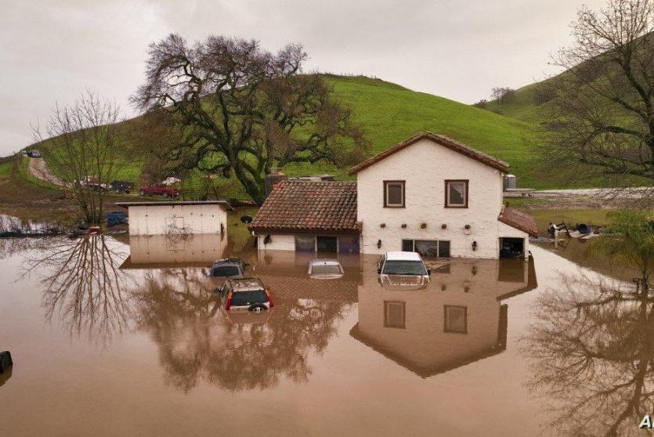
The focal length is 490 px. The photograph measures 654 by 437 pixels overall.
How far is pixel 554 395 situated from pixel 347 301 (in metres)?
9.55

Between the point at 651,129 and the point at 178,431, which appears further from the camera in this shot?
the point at 651,129

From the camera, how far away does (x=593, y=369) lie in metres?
13.5

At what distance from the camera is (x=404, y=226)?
28.3m

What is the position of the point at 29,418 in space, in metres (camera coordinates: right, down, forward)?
(-6.81, 4.58, 11.25)

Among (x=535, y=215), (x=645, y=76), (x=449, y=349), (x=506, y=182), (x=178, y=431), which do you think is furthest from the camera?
(x=506, y=182)

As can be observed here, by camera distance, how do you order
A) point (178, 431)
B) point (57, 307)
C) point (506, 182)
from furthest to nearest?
point (506, 182) → point (57, 307) → point (178, 431)

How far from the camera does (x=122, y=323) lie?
17.9 meters

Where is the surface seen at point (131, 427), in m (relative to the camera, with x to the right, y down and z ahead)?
(-4.27, 4.56, 10.70)

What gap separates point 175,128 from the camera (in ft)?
156

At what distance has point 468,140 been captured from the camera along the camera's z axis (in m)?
75.1

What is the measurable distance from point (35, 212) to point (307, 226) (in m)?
37.1

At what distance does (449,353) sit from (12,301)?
18.3 metres

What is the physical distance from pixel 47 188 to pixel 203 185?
25.2 m

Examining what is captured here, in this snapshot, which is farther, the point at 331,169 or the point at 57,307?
the point at 331,169

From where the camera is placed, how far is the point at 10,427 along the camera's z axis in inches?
428

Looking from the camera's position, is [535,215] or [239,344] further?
[535,215]

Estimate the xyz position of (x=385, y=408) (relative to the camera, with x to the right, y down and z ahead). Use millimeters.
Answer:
(1354, 4379, 11328)

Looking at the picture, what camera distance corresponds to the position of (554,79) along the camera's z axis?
2880 centimetres

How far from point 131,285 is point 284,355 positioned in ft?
40.2

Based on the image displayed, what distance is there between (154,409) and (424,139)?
813 inches

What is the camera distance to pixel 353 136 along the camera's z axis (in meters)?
46.3

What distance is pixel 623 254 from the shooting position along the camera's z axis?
20031mm
